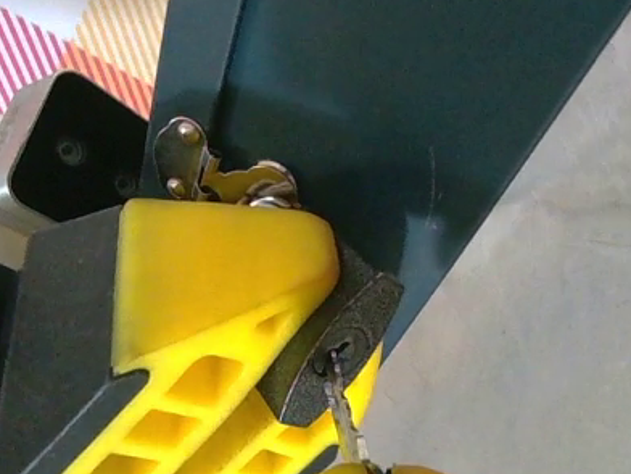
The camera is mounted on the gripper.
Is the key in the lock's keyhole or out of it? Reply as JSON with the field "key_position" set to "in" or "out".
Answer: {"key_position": "in"}
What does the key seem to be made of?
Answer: Metal
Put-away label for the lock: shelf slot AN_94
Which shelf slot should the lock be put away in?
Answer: AN_94
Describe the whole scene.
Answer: Yellow and black gripper parts are in front of a dark blue box-like object with a brass-coloured latch. Beside the yellow part is a dark lock, and a pale grey surface fills the right side. A striped pattern in pink, orange and white shows in the top left corner.
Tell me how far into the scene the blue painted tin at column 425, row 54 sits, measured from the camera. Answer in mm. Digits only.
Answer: 106
